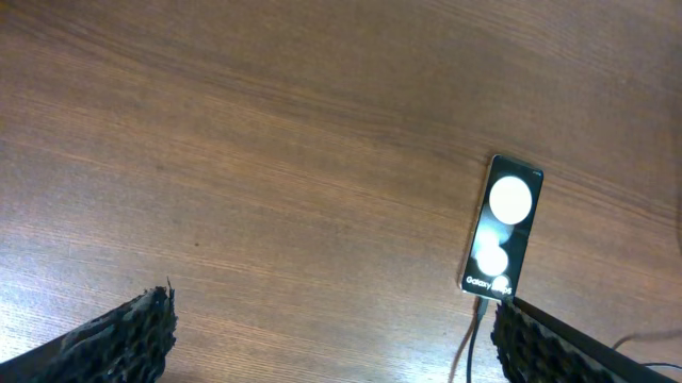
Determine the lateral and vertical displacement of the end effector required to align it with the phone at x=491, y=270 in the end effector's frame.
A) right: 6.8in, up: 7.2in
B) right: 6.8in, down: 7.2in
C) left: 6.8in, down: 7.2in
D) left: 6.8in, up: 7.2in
B) right: 6.8in, down: 7.2in
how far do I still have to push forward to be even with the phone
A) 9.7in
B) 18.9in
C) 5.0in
A) 9.7in
